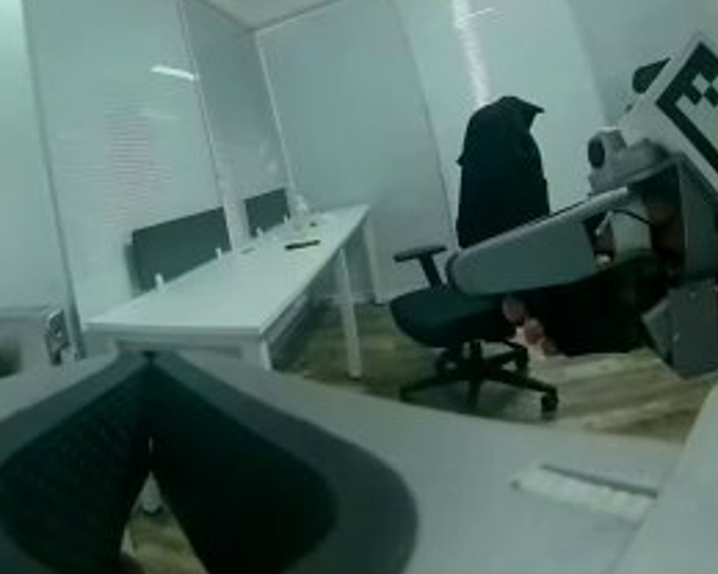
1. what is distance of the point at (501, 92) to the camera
2.85 m.
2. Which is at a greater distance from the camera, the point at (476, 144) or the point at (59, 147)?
The point at (476, 144).
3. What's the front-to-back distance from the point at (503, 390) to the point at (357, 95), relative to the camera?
0.96 m.
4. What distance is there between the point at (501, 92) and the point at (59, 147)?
2.81 m.
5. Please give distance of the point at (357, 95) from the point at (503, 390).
2.12 m.
